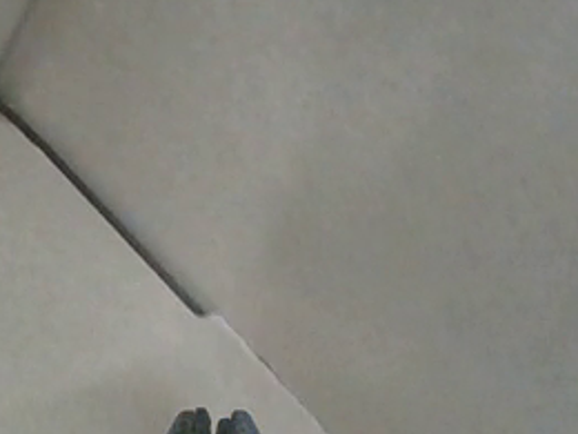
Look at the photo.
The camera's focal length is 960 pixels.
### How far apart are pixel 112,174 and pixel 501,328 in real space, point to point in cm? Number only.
7.8

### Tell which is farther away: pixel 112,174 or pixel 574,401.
pixel 112,174

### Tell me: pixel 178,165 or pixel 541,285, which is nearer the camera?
pixel 541,285

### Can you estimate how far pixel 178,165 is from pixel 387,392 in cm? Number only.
5.6

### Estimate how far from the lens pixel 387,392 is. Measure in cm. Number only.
17.6

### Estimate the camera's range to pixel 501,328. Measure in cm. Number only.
14.9

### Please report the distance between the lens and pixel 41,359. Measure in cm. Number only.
17.6

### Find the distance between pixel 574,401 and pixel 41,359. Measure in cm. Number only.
9.5

